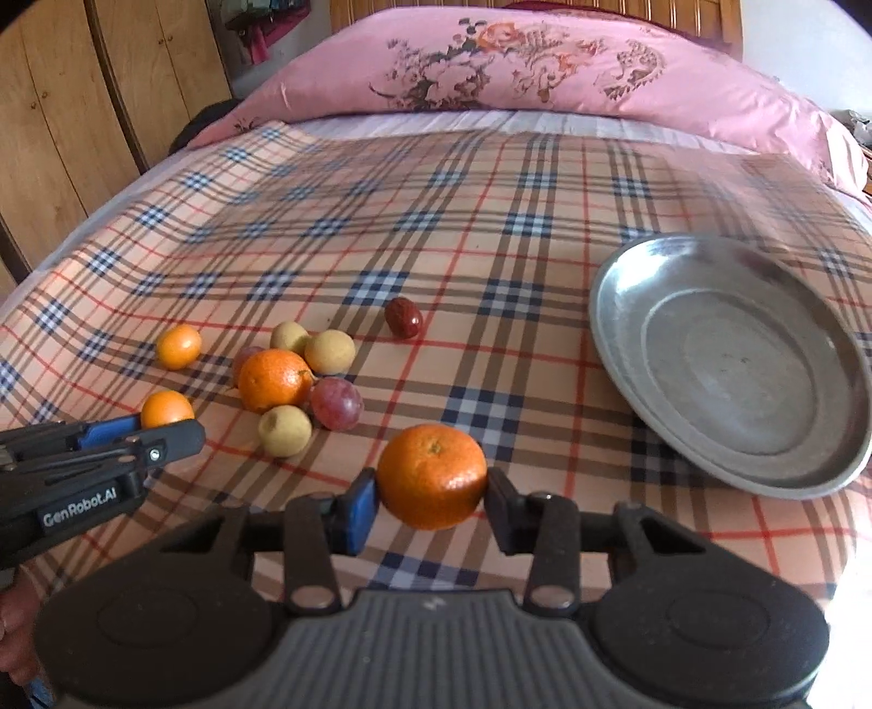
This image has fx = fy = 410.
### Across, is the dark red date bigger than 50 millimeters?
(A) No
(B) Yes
A

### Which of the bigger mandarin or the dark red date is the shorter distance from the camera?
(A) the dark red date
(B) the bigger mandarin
B

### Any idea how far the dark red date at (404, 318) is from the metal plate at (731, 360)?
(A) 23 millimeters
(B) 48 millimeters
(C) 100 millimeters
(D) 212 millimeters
D

